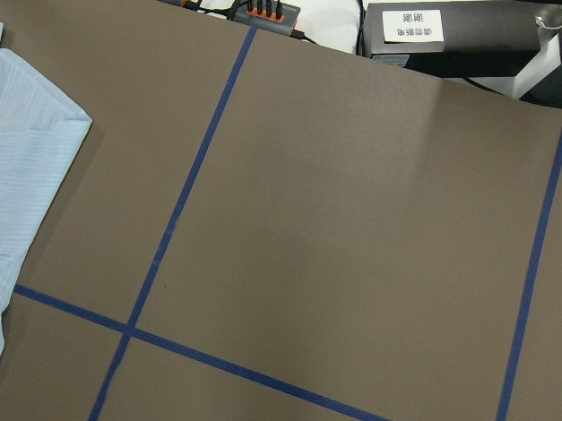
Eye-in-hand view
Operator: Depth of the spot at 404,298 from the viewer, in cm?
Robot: Looks like 45.5 cm.
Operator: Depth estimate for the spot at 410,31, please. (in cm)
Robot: The depth is 56.3 cm.
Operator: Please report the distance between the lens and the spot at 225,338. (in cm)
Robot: Looks like 45.2 cm.
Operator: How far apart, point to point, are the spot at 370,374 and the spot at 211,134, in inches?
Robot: My estimate is 12.9 in.
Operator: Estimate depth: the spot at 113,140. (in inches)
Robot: Estimated at 20.0 in.
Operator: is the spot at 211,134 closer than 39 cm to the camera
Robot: no
